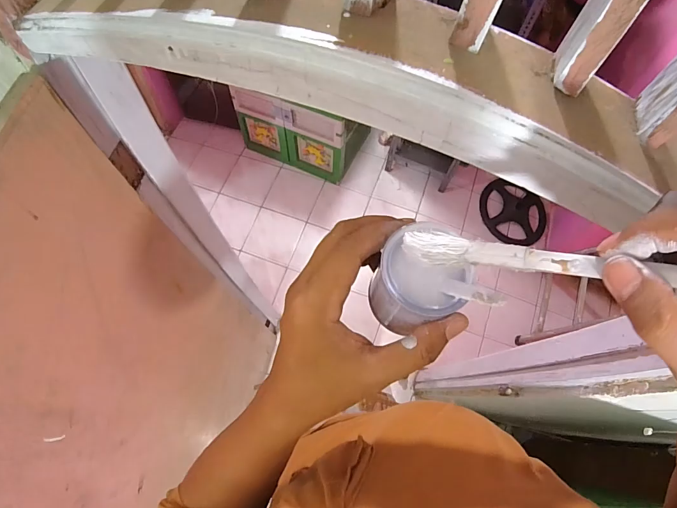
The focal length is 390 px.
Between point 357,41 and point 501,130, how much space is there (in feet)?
0.311

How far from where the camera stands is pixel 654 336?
109 millimetres

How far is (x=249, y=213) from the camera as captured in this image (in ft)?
7.801

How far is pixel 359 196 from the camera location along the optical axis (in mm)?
2470

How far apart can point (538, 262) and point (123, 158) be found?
0.571m

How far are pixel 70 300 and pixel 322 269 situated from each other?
389 mm

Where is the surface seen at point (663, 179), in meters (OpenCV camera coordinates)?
(0.199, -0.050, 0.179)

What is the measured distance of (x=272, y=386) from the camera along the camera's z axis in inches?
9.98

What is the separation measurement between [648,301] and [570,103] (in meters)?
0.141

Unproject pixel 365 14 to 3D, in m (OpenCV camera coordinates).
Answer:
(0.014, -0.147, 0.208)

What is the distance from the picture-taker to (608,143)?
0.187 metres

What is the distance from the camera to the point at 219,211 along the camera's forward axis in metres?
2.312

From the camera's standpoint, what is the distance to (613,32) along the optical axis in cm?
14.0

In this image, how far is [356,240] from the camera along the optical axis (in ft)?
0.750

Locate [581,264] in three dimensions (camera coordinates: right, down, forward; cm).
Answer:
(10.3, 0.3, 14.4)

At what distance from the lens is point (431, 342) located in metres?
0.215
